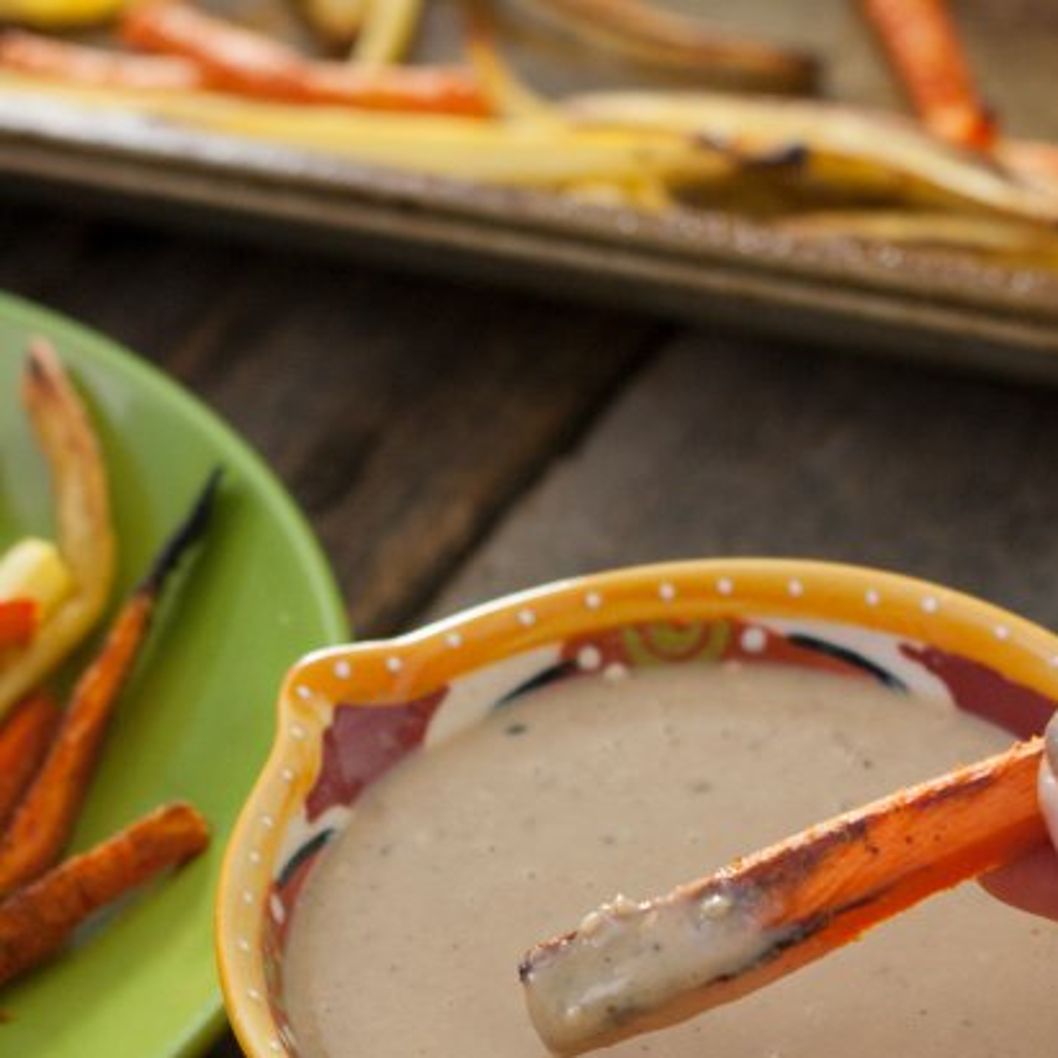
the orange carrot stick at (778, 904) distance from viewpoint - 15.5 in
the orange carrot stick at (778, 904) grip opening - 0.5 in
